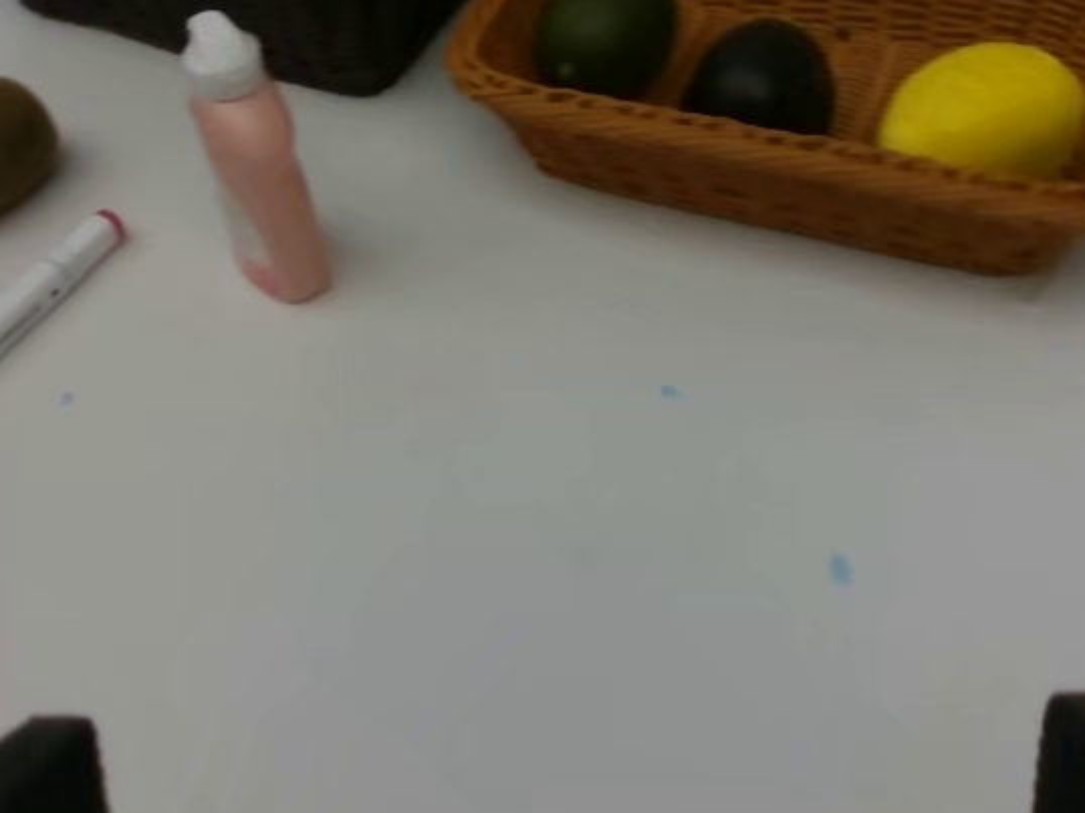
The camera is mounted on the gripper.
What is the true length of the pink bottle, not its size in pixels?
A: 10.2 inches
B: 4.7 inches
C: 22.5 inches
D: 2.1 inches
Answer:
B
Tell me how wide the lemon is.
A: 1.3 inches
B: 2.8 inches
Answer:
B
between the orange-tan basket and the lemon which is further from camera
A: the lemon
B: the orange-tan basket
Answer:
B
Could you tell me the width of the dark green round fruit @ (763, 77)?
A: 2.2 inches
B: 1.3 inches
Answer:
A
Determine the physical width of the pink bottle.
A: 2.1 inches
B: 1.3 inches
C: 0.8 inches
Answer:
B
